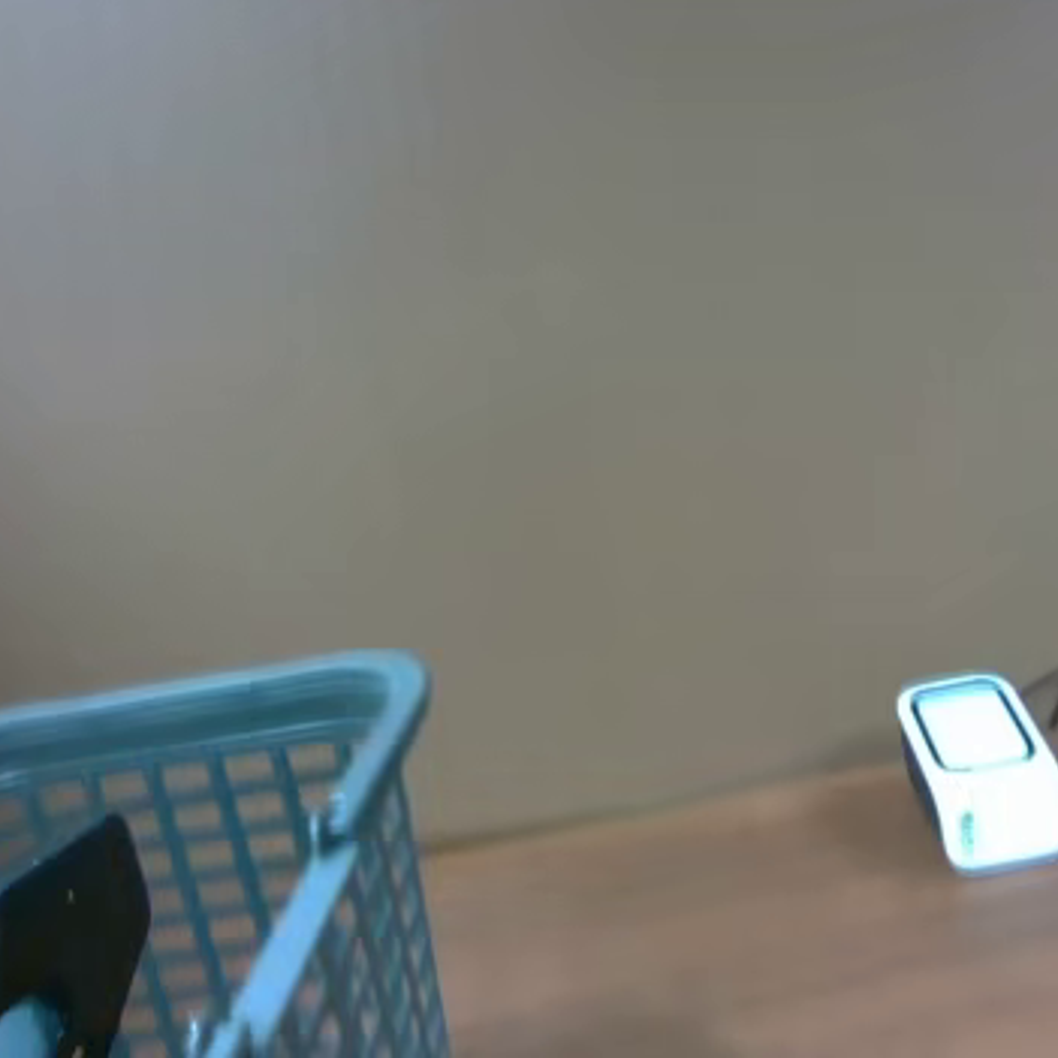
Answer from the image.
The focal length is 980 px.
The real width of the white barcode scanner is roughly 95 millimetres.
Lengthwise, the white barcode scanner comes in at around 139 millimetres.
